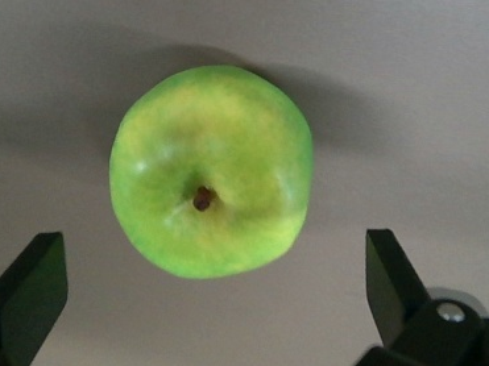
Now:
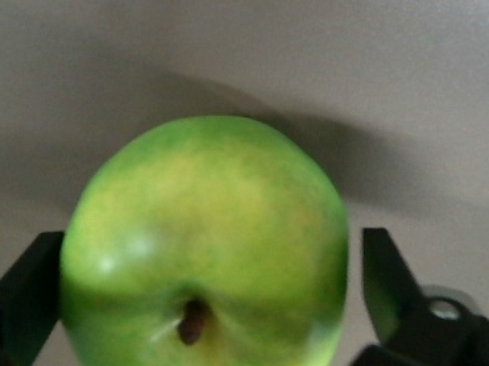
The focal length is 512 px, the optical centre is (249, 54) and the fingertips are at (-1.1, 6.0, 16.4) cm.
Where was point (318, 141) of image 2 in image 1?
[301, 94]
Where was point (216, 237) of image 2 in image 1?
[211, 133]
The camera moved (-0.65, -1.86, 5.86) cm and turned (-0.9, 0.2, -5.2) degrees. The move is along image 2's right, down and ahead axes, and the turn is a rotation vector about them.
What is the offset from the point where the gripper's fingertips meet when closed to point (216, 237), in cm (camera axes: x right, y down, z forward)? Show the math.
In image 1: (211, 133)
Lens distortion: small
With the camera's turn undone = (211, 133) rotated by (0.9, -0.2, 5.2) degrees = (203, 121)
Parallax in y = 121 - 237 = -116 px
Pixels from centre = 121 - 54 = 67 px
Depth = (focal length * move down - pixels from centre * move ahead) / parallax = (512 * (-1.86) - 67 * 5.86) / (-116) = (-952.32 - 392.62) / (-116) = -1344.94 / (-116) = 11.6 cm
Right of the camera = (x - centre x) * depth / focal length = (216 - 249) * 11.6 / 512 = -0.7 cm
Down from the camera = (y - centre y) * depth / focal length = (237 - 54) * 11.6 / 512 = 4.1 cm
From the fingertips = (right, down, depth) - fingertips = (-0.7, 4.1, 11.6) - (-1.1, 6.0, 16.4) = (0.4, -1.9, -4.8) cm
Between the fingers? no
